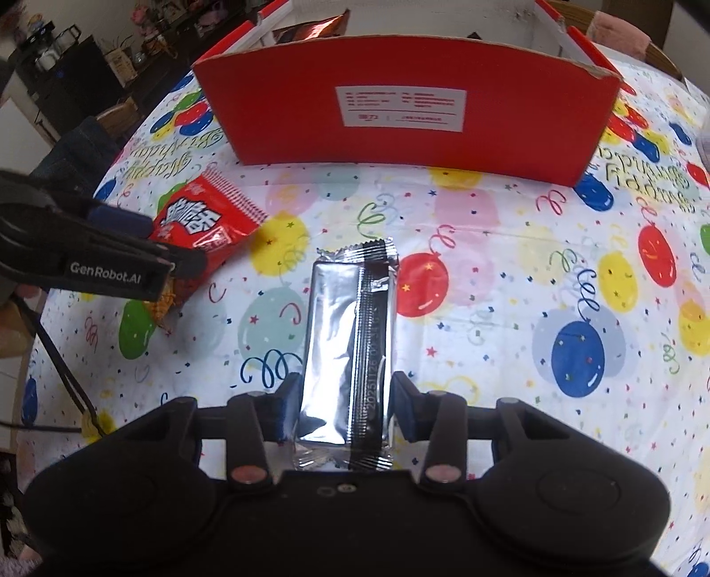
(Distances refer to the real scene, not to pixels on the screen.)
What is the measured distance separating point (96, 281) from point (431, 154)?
0.22 metres

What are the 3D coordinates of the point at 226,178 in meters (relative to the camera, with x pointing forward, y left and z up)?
(0.260, 0.106, 0.108)

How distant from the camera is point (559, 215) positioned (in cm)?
19.4

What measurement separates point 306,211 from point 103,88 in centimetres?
237.3

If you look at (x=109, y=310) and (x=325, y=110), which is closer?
(x=325, y=110)

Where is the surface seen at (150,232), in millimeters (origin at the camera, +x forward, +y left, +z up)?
(208, 145, 51)

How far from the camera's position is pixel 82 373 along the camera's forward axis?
20.7cm

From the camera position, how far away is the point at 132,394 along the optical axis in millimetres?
192

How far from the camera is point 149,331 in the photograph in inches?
8.28

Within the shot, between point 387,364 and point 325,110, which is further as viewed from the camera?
point 325,110

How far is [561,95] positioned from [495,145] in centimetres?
6.3

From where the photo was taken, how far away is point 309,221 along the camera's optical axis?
22.4 cm

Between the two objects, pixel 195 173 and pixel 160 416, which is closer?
pixel 160 416

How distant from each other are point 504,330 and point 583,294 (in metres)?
0.06

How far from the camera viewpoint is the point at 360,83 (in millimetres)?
170

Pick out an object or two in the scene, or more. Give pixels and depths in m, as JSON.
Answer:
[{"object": "balloon-print birthday tablecloth", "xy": [510, 275], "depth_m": 0.184}, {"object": "long silver foil packet", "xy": [346, 320], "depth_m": 0.152}, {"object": "open red cardboard box", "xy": [400, 116], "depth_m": 0.189}]

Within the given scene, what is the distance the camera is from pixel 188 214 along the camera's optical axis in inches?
8.28

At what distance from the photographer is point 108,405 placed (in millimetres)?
191
